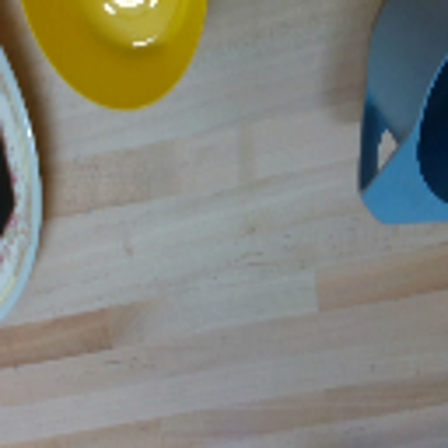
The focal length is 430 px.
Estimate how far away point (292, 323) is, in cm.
40.4
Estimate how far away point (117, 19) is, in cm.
31.1
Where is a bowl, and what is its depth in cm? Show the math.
Position in the image: (127, 54)
Edge pixels: (47, 54), (194, 54)
Size in pixels = 194 - 47 = 147 px
Physical size ~ 9.6 cm
Distance = focal length * physical size / size in pixels = 430 * 9.6 / 147 = 28.1 cm
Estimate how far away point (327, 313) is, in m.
0.400
